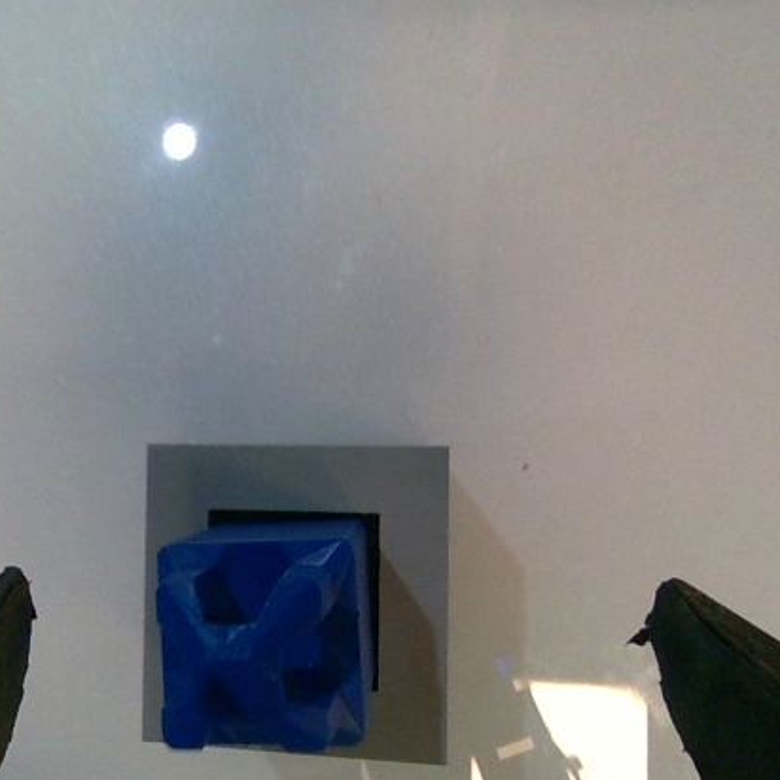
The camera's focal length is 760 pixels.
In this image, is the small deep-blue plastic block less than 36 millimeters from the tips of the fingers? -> No.
